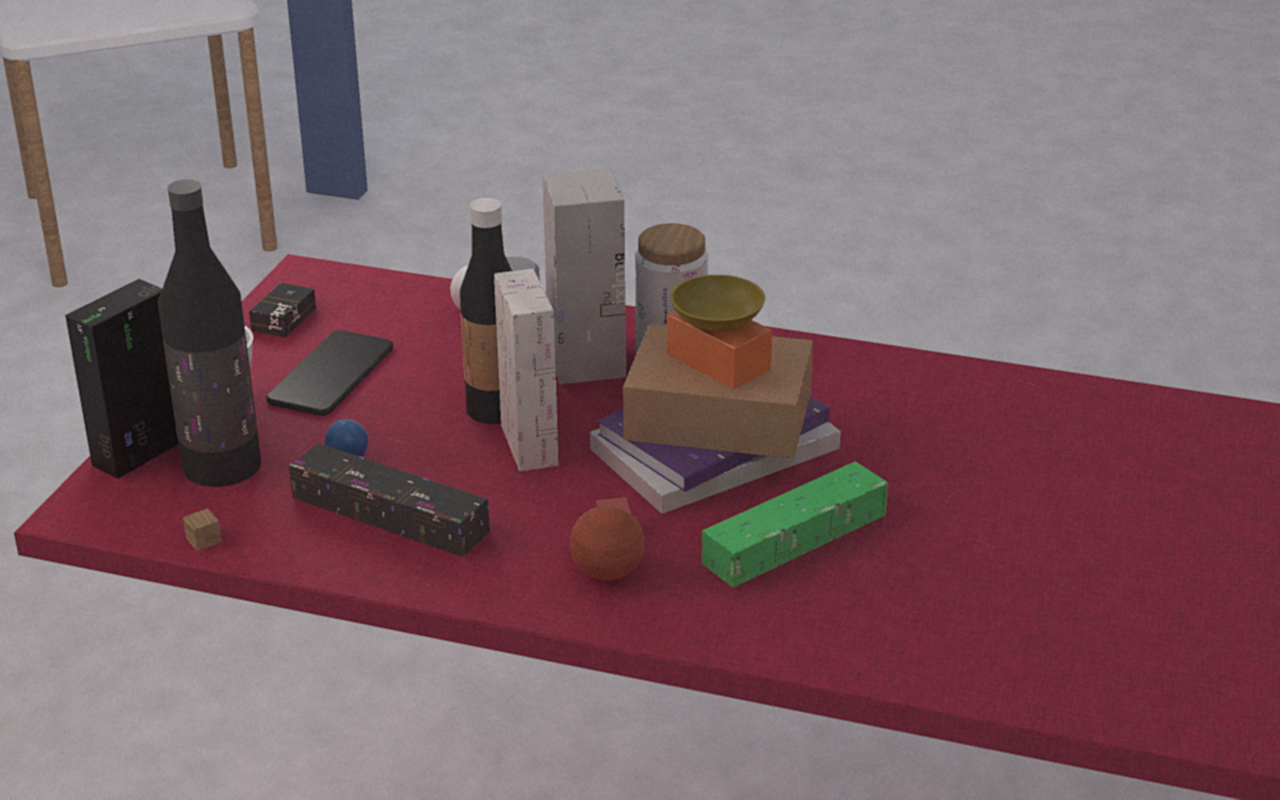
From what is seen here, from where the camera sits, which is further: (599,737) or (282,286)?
(599,737)

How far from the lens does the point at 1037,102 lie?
4293 mm

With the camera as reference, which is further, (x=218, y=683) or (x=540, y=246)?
(x=540, y=246)

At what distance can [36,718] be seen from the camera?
2.633m

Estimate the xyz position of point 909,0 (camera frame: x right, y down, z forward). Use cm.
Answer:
(63.8, -94.6, 480.2)

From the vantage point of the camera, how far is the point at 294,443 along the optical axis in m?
2.013

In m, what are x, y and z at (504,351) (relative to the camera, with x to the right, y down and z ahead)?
(-0.131, -0.047, 1.953)

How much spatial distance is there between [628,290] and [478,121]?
31.34 inches

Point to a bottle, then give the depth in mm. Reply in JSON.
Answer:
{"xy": [206, 353], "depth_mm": 1871}

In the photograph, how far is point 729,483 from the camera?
1938 mm

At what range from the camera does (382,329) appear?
2.205 meters

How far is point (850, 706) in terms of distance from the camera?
1.690 metres

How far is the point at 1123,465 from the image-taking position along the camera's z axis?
197.4 centimetres

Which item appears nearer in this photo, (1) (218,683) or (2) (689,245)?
(2) (689,245)

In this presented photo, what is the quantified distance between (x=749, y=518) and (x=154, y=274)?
2096 millimetres

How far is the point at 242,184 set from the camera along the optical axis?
3.973m

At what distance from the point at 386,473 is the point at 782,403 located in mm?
376

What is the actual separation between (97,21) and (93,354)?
5.707ft
